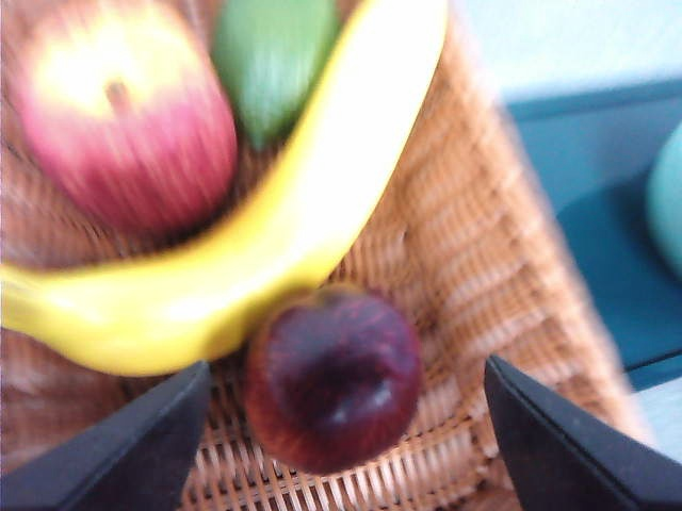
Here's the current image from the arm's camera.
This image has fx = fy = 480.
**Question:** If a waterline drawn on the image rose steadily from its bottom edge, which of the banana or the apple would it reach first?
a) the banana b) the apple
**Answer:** a

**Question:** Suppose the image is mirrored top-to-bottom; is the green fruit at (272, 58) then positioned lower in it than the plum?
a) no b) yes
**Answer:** b

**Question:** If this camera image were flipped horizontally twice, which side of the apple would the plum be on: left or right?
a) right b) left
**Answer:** a

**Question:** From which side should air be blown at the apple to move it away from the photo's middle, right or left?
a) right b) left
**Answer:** a

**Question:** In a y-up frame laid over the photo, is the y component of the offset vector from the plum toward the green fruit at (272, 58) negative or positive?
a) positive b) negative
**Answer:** a

